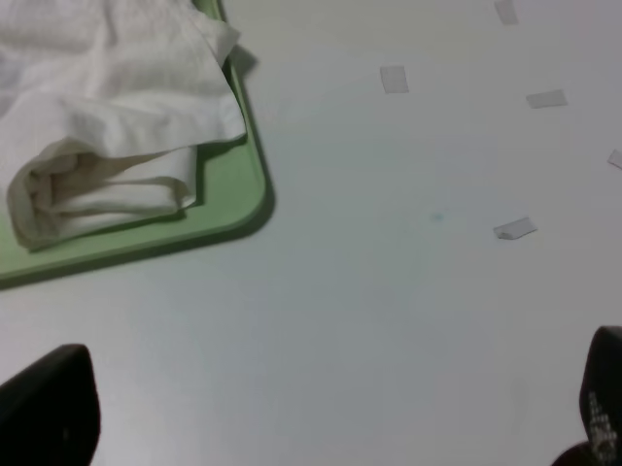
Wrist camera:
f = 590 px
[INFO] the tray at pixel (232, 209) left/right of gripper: left
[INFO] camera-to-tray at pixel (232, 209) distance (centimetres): 41
